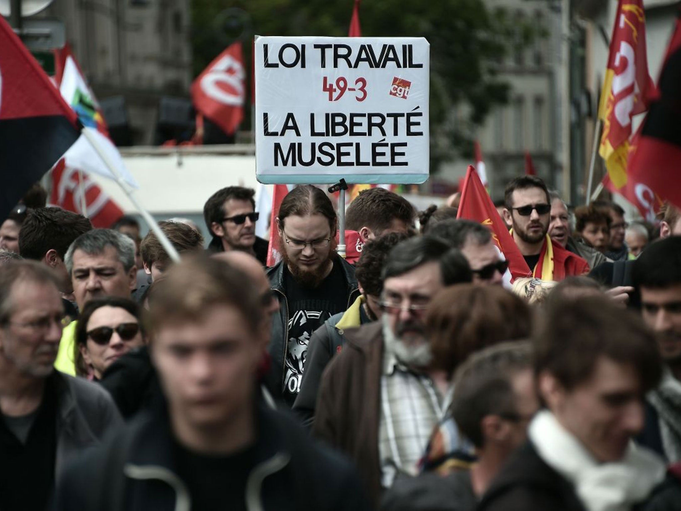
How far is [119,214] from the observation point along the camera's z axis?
83.8ft

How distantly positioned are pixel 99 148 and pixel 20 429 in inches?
135

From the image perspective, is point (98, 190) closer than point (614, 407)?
No

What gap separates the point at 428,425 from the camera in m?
9.16

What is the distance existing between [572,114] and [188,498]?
4980cm

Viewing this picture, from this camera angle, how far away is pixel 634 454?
7.31 metres

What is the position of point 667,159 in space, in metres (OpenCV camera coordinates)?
(1.29, -0.38, 11.44)

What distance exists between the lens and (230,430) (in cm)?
692

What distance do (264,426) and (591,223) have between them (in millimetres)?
14940

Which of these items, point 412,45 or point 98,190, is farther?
point 98,190

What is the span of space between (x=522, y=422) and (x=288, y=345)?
614 cm

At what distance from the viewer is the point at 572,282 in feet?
35.9

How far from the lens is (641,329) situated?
7.27 meters

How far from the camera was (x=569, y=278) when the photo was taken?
444 inches

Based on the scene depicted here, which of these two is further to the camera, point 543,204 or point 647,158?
point 543,204

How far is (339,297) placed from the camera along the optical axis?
14.3 m

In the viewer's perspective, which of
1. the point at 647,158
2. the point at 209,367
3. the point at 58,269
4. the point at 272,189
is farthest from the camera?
the point at 272,189

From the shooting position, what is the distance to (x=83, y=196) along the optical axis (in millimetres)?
24500

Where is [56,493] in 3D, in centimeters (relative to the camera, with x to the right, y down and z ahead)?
(-88, 74, 902)

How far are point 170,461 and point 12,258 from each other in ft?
24.5

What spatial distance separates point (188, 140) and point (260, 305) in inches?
1458

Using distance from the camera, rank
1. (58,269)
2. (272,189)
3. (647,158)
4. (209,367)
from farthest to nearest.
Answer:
(272,189) > (58,269) > (647,158) > (209,367)

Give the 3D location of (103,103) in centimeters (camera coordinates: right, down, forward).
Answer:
(-347, -223, 4262)
